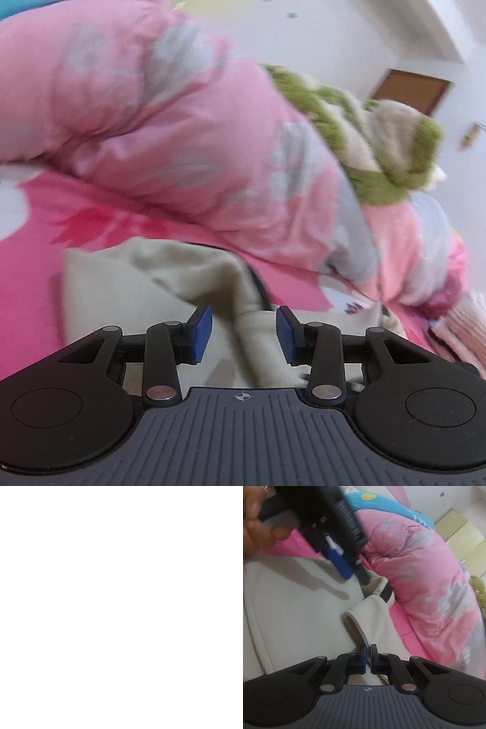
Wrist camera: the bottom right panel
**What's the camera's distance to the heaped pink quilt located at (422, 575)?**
I'd say 292 mm.

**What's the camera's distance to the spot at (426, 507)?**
I'd say 1342 mm.

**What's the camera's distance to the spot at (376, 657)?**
I'd say 100 mm.

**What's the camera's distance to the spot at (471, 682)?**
I'd say 46 mm.

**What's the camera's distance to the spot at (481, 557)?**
I'd say 1340 mm.

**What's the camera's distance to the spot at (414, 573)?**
I'd say 299 mm.

